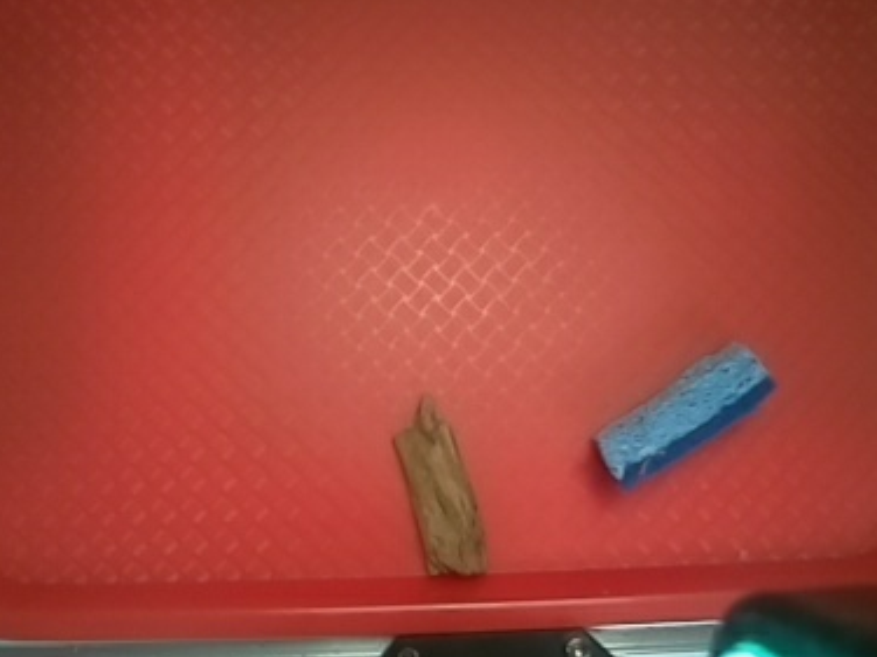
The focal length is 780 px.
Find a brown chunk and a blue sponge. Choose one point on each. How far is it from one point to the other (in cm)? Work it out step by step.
Brown chunk: at (443, 489), depth ≈ 28.0 cm
Blue sponge: at (684, 415), depth ≈ 27.3 cm
Offset in the image plane ≈ 8.9 cm
Depth offset = 28.0 - 27.3 = 0.7 cm
Straight-line distance = sqrt(offset in the image plane^2 + depth offset^2) = sqrt(8.9^2 + 0.7^2) = 8.9 cm
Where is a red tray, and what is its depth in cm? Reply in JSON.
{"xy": [190, 99], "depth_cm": 29.3}
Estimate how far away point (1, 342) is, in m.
0.287
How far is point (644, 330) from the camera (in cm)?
28.9
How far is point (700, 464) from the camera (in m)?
0.287
